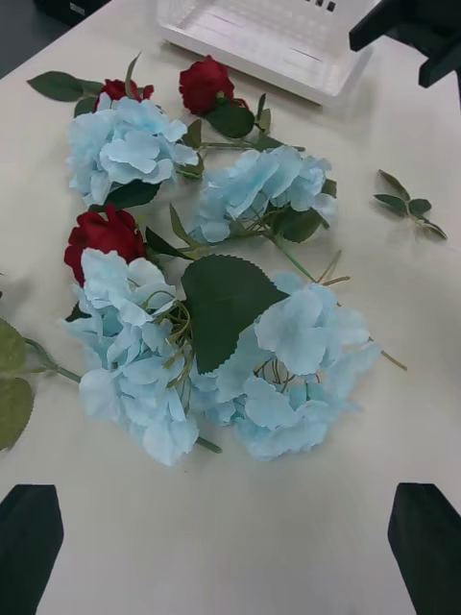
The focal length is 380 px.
In this image, the depth of the point at (392,170) is roughly 62 centimetres.
The estimated depth of the point at (395,477) from the camera is 36 centimetres.
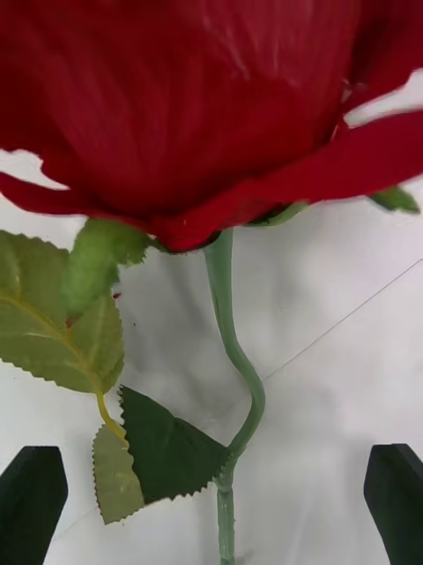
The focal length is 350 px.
In this image, the depth of the point at (397,422) is roughly 11 centimetres.
The estimated depth of the point at (123,379) from the camera is 13 centimetres.
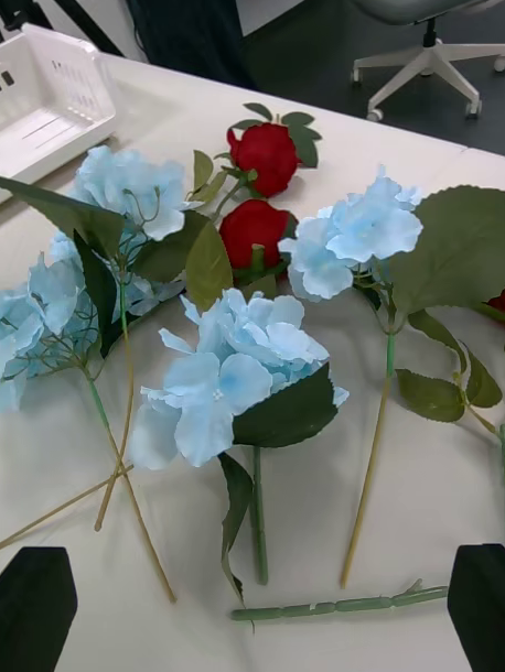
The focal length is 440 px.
In this image, the depth of the point at (384,25) is roughly 239 centimetres.
The estimated depth of the point at (494,504) from the camera is 27 centimetres.
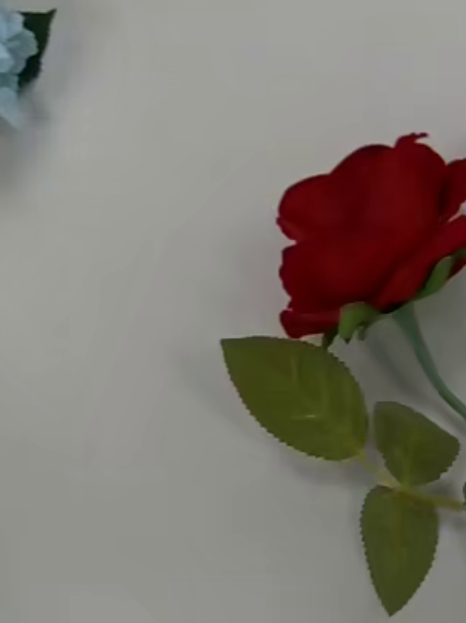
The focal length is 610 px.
In this image, the depth of the point at (14,477) is roughly 35 centimetres.
The estimated depth of the point at (351,279) from the camera is 22 centimetres.
